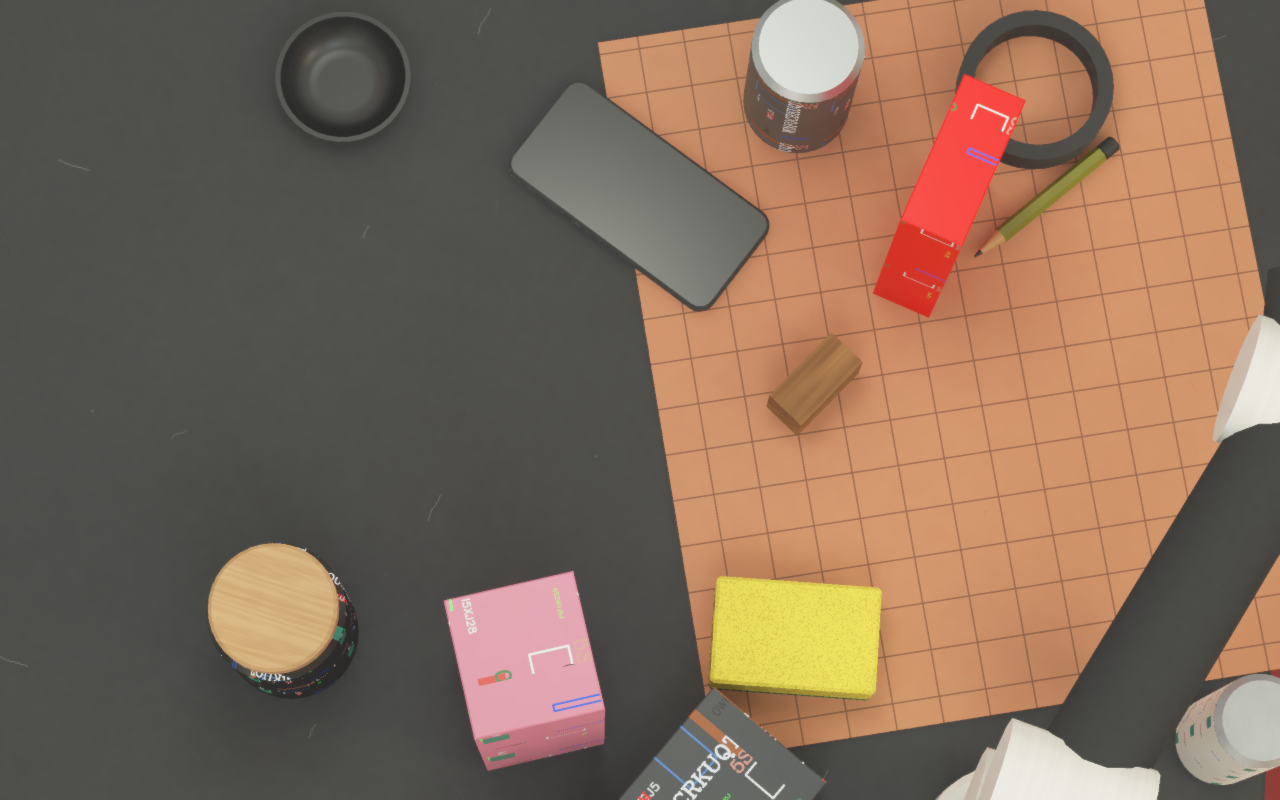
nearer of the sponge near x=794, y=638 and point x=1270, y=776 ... sponge near x=794, y=638
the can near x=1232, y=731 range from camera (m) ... 1.85
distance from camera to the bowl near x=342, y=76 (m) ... 2.04
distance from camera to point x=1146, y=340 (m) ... 2.02
